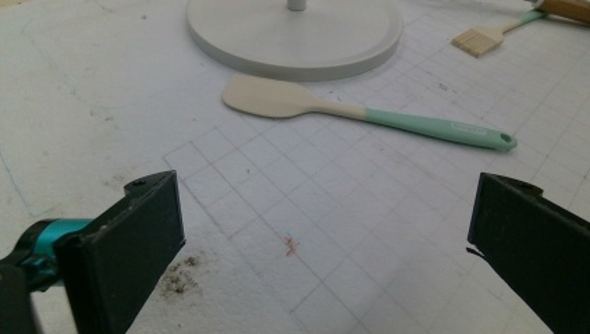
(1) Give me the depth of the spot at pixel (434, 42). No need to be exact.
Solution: around 11 in
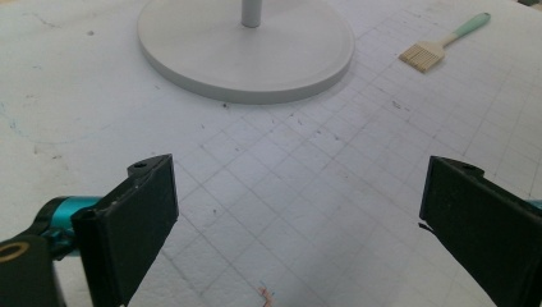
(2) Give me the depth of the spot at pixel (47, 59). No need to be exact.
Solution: around 9 in
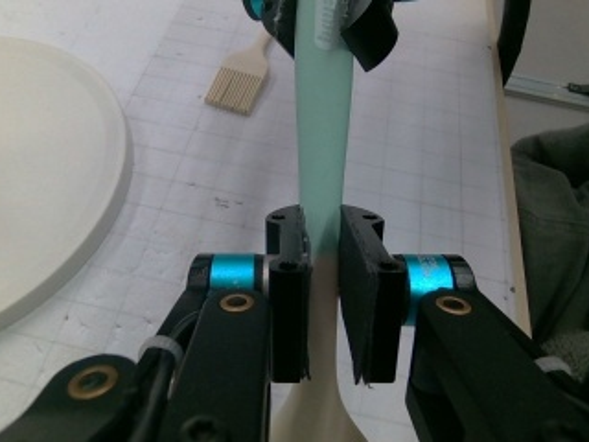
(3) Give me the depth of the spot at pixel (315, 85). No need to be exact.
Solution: around 4 in
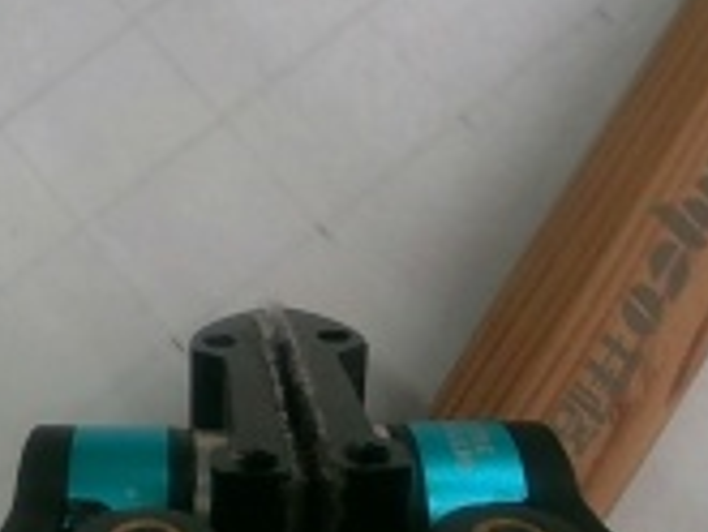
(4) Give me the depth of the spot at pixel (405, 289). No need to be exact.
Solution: around 5 in
